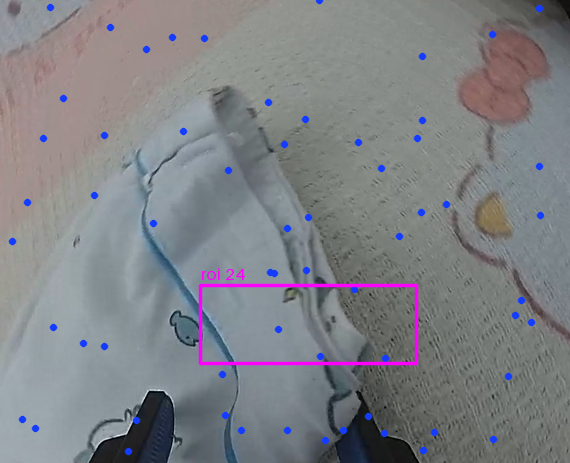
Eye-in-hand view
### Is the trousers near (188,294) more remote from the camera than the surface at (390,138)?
nope

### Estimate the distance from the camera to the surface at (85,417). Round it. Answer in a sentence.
I'd estimate 13 cm.

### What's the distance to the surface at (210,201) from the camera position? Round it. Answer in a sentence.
It's 12 cm away.

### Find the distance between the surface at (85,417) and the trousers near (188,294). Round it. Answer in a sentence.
The distance is about 6 cm.

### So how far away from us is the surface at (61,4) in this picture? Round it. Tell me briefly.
29 cm.

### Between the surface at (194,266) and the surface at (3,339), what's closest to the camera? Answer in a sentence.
The surface at (194,266) is closer to the camera.

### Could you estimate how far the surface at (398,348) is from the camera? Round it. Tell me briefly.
13 cm.

